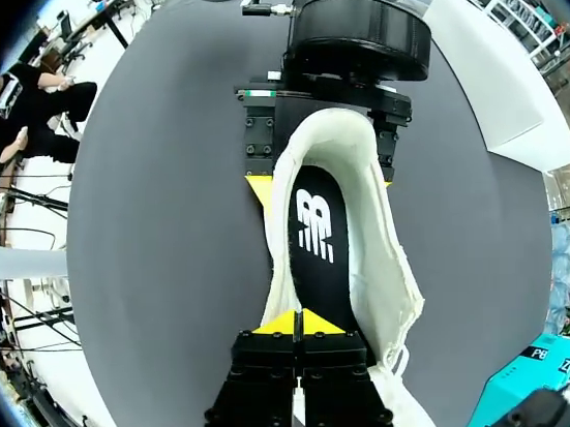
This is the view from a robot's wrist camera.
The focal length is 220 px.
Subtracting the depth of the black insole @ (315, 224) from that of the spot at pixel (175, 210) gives 1.7 inches.
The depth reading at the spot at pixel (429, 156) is 8.8 inches.
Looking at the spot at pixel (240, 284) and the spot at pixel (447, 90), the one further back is the spot at pixel (447, 90).
